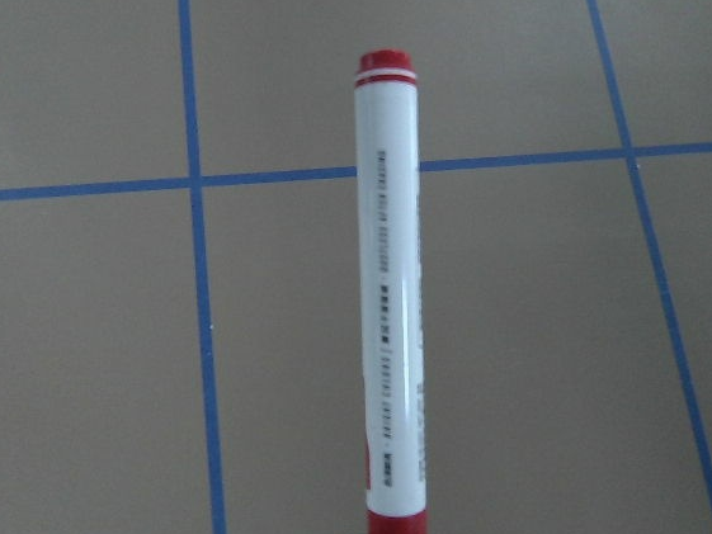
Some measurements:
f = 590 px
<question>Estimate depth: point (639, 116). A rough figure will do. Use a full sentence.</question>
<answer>Point (639, 116) appears at a camera distance of 57 centimeters.</answer>
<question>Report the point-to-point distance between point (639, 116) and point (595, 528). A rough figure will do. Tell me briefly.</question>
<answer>Straight-line distance, point (639, 116) to point (595, 528): 38 centimeters.</answer>
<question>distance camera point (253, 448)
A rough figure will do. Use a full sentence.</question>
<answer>Relative to the camera, point (253, 448) sits at a depth of 47 centimeters.</answer>
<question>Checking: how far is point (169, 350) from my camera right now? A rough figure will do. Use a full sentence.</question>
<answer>Point (169, 350) sits 48 centimeters from the camera.</answer>
